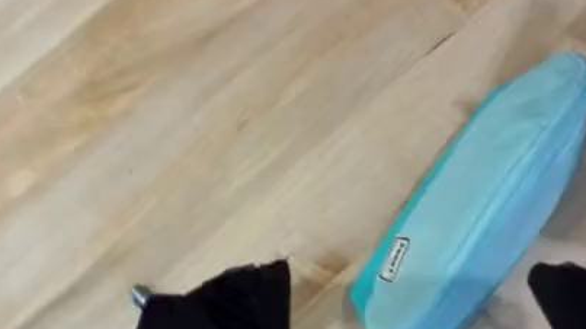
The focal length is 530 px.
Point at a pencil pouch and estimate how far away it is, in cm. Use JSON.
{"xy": [477, 210], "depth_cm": 32.8}
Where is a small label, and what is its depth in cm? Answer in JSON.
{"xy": [400, 249], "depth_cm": 36.7}
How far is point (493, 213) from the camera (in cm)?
32.2
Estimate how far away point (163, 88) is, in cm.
45.6
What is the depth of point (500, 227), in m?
0.323
